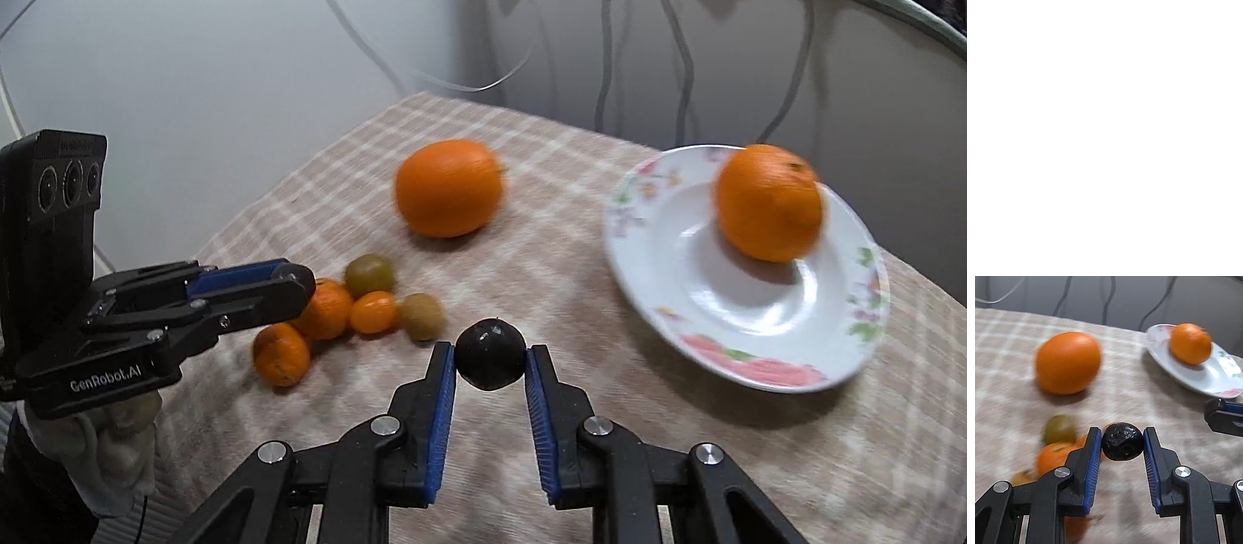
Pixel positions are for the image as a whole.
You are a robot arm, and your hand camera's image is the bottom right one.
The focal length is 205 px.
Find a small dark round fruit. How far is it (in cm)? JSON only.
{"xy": [1122, 440], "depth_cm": 11.2}
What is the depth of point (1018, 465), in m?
0.14
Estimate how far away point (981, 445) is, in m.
0.14
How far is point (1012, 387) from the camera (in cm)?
19.9
